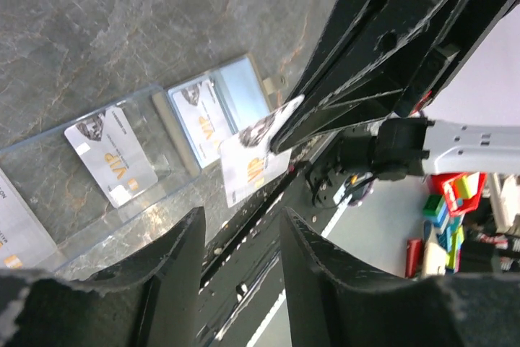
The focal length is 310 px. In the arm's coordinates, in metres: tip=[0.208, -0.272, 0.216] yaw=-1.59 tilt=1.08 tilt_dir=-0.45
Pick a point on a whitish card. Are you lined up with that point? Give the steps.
Whitish card: pixel (102, 137)
Spot straight below the gripper: (115, 200)
Gap right in the picture ≈ -0.015 m
Gap up in the picture ≈ 0.063 m
Picture right, in the arm's axes = (cos(yaw), sin(yaw)) = (cos(-1.59), sin(-1.59)) = (-0.019, -1.000)
Picture up, in the arm's axes = (-sin(yaw), cos(yaw)) = (1.000, -0.019)
Move = gap right × picture right + gap up × picture up = -0.015 × (-0.019, -1.000) + 0.063 × (1.000, -0.019) = (0.063, 0.014) m
Goal = tip + move = (0.208, -0.272) + (0.063, 0.014) = (0.271, -0.258) m
Distance to move = √(0.063² + 0.014²) = 0.065 m
Lined up (within 0.02 m)? 0.065 ≥ 0.02, so no
